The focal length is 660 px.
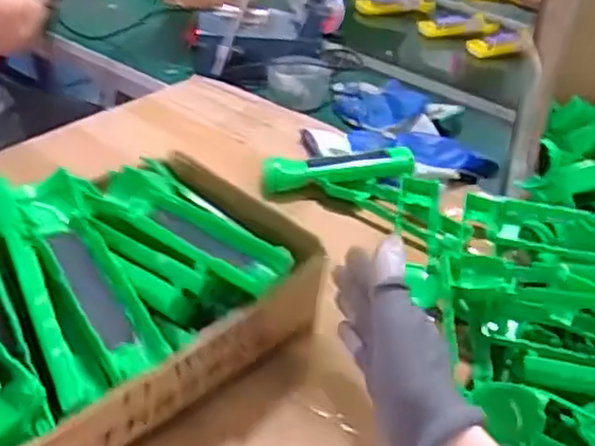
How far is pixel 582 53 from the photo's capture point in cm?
83.3

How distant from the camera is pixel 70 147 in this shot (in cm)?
71.8

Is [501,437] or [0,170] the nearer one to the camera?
[501,437]

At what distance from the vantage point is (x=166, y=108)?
2.646 ft

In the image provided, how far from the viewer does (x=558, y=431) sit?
19.46 inches

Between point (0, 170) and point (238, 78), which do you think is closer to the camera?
point (0, 170)

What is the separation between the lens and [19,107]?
1.161m

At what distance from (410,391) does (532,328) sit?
0.217 metres

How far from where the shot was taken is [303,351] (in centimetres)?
54.0

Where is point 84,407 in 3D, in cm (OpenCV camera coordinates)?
(-11.8, 10.2, 36.6)

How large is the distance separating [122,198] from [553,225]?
35.9 centimetres

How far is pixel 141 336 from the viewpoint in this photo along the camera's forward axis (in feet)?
1.412

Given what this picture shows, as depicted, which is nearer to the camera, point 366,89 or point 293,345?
point 293,345

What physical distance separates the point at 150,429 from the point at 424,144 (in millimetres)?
465

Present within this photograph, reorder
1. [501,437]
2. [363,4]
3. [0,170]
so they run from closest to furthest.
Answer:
[501,437] → [0,170] → [363,4]

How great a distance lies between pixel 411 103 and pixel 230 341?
54.3 centimetres

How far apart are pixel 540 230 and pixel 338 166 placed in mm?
225

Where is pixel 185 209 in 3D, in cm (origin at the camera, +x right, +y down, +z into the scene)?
(-8.2, -1.0, 48.5)

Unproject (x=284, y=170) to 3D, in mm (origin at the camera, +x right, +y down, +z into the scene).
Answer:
(-13, -55, 689)

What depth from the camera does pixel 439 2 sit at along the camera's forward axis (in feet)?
4.246

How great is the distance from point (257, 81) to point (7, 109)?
1.529ft

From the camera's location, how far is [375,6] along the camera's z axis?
1.284 meters

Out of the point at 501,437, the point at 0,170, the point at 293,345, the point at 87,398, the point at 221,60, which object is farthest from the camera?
the point at 221,60
